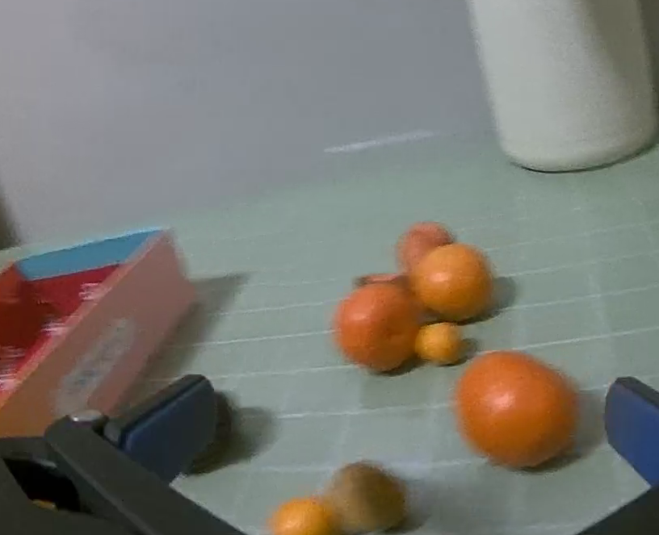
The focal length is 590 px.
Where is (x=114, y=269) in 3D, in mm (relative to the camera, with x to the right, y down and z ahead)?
(-156, 2, 417)

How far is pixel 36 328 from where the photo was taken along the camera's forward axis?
45.1 cm

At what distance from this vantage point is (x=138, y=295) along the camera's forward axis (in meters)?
0.350

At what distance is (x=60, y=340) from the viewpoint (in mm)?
283

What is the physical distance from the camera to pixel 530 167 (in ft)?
1.400

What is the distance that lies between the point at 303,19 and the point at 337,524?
1.582 feet

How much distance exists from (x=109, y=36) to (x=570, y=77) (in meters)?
0.507

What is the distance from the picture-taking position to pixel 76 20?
62.6 cm

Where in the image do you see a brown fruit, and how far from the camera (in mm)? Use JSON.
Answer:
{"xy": [370, 495], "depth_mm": 183}

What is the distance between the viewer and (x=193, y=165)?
66.5cm

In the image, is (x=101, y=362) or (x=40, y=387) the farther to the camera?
(x=101, y=362)

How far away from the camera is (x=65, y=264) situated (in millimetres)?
432

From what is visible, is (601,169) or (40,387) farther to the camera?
(601,169)

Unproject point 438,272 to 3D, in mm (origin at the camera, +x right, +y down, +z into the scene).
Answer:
(51, 2, 281)

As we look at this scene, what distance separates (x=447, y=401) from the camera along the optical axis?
0.244 m

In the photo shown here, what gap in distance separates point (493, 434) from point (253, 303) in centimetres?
22.5

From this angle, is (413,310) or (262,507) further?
(413,310)

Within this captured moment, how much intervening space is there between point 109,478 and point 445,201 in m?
0.384
